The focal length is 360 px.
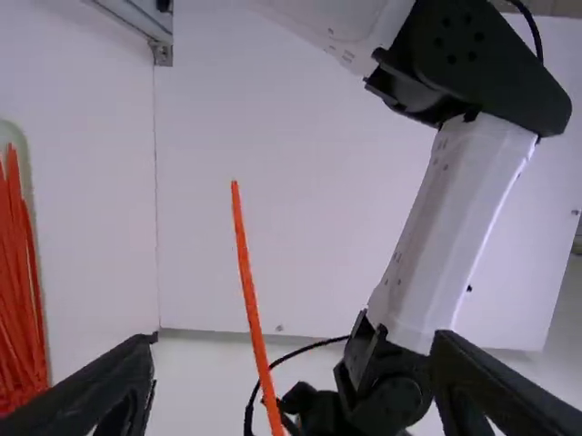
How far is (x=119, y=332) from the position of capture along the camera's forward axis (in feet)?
2.16

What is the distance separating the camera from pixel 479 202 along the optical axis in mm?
250

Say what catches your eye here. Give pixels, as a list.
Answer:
- tie (250,310)

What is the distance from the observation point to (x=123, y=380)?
0.08m

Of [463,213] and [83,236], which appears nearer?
[463,213]

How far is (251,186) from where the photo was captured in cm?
79.7

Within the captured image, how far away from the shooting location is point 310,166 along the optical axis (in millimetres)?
788

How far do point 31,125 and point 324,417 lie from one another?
0.43 m

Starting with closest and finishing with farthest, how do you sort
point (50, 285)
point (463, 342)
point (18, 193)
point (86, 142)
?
1. point (463, 342)
2. point (18, 193)
3. point (50, 285)
4. point (86, 142)

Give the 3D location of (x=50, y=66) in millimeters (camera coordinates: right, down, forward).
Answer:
(-286, -184, 417)

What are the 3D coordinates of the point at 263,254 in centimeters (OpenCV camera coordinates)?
(-6.8, 7.7, 84.0)

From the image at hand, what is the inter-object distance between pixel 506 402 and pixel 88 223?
0.58 metres

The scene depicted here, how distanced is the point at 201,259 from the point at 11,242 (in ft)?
1.59

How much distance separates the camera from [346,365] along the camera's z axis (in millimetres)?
316

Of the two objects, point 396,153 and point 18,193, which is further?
point 396,153

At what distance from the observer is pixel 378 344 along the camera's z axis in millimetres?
265

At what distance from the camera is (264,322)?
89.0 centimetres

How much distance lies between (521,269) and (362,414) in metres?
0.78
